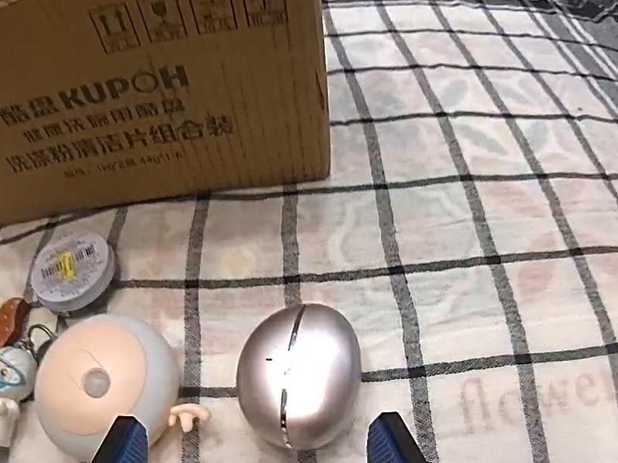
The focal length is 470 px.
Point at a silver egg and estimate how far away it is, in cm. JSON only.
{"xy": [301, 364], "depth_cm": 18.5}
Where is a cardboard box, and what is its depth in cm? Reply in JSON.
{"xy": [139, 52], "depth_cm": 18.3}
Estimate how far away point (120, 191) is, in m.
0.268
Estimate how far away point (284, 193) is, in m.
0.266
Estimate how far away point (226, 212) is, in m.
0.266
